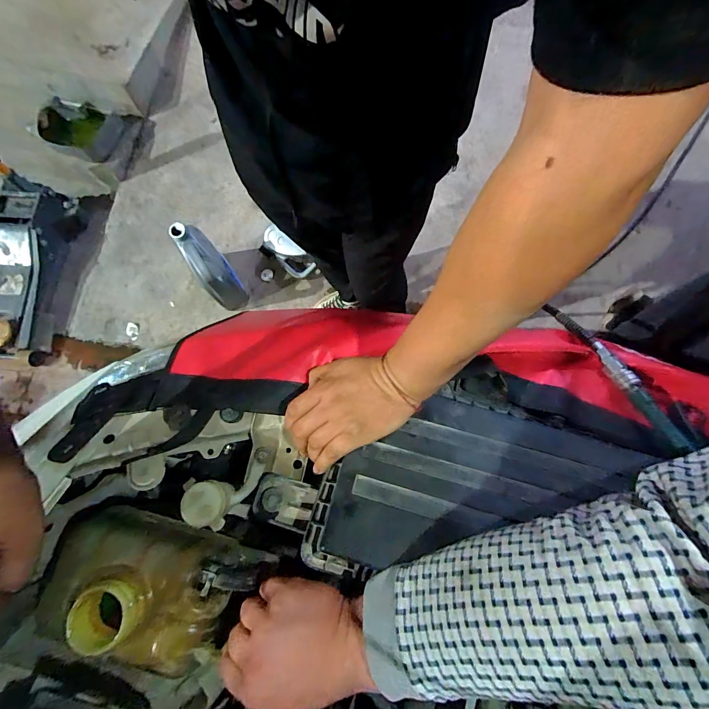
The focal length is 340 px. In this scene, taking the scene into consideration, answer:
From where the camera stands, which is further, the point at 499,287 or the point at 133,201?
the point at 133,201

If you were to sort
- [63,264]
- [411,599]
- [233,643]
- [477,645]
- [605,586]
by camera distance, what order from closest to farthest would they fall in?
[605,586], [477,645], [411,599], [233,643], [63,264]

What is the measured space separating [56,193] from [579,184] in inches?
71.36

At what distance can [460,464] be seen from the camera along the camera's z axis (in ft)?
1.135

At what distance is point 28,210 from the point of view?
49.05 inches

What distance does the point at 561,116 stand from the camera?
0.154m

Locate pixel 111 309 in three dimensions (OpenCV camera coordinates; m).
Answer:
(-0.925, -0.173, 1.304)

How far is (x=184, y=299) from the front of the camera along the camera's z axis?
1.316 meters

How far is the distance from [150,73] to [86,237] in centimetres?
68.9

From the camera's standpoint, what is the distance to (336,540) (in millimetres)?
299

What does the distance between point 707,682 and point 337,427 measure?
26.8 centimetres

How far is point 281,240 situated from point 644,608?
1.253 metres

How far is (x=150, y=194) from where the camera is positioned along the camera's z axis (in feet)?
4.457

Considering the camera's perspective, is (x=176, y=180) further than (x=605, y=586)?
Yes

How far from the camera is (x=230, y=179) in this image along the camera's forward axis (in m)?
1.342

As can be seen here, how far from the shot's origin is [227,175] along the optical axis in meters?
1.348

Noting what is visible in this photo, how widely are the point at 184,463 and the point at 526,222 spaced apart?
511 millimetres

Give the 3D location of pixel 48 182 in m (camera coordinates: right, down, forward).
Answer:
(-1.230, -0.691, 1.375)

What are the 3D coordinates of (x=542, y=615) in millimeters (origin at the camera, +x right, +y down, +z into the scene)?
(106, 147, 192)

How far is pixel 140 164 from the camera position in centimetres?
137.9

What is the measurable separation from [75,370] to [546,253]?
1.611 meters

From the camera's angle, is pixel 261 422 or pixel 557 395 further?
pixel 557 395

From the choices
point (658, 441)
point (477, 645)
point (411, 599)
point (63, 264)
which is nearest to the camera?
point (477, 645)
